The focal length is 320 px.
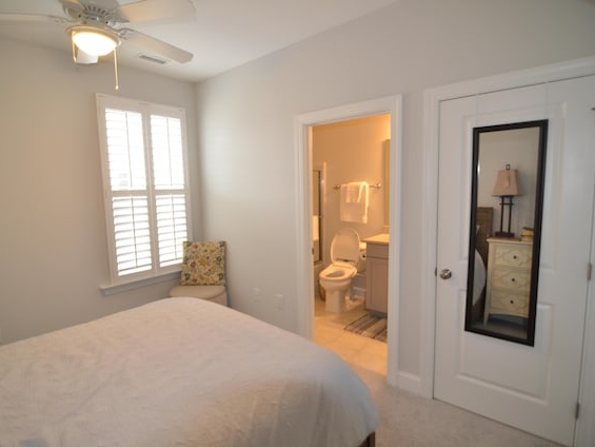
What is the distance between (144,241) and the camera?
3.15 meters

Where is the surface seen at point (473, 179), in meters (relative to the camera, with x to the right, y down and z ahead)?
(1.07, -0.27, 2.03)

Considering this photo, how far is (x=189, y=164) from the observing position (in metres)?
3.52

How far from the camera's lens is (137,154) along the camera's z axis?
3.05 m

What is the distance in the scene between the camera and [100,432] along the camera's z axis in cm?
100

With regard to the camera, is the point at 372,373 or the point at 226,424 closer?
the point at 226,424

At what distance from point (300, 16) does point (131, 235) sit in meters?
2.40

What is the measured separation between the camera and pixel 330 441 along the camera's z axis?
50.2 inches

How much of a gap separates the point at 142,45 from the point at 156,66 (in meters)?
1.50

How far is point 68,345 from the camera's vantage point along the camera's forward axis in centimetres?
159

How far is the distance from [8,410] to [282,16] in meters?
2.59

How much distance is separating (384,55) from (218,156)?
193 cm

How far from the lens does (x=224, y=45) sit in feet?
8.77

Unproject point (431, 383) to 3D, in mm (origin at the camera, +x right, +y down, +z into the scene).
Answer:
(926, 1111, 2287)

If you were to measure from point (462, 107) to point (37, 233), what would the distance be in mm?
3257

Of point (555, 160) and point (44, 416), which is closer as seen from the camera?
point (44, 416)

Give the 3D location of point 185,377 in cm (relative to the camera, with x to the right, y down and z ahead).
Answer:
(-46, 63, 129)

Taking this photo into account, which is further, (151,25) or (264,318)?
(264,318)

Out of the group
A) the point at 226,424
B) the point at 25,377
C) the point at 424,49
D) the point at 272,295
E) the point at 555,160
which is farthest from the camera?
the point at 272,295

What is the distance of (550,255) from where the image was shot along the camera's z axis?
6.04 ft

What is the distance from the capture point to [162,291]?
133 inches

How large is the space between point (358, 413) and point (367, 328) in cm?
215

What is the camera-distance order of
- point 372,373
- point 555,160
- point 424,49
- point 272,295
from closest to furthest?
point 555,160, point 424,49, point 372,373, point 272,295
